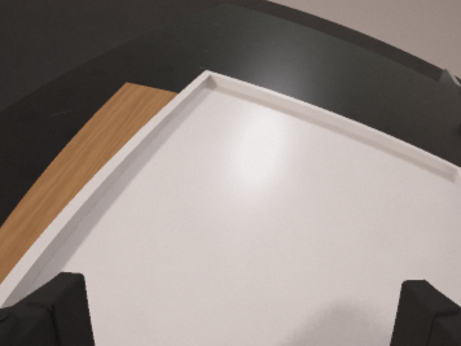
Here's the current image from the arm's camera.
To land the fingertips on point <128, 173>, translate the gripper 0.07m left, 0.02m up and 0.14m forward.
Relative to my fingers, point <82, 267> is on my left.
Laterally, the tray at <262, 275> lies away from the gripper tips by 0.01m right.
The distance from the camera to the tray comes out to 0.19m.
